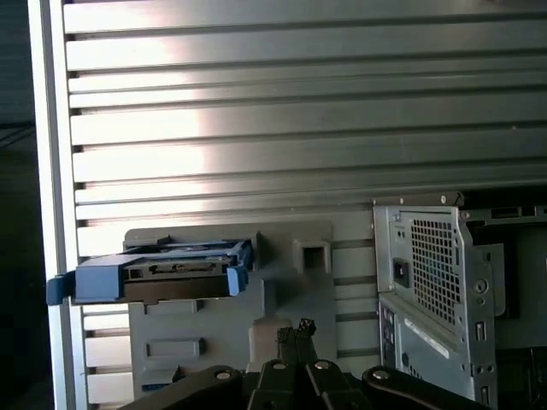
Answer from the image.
**So how far away from us is the grey holder seen at x=291, y=282 in this picture? In meters, please. Just the number.**
0.358

**So how far away from us is the disk seen at x=161, y=273 in this picture? In meters, please. Just the number.**
0.206

**So how far away from us is point x=408, y=23 in this picture? In meters, please. Just the number.**
0.365

**So how far away from us is point x=39, y=373 in this picture? In meters, please. Just the number.**
1.167

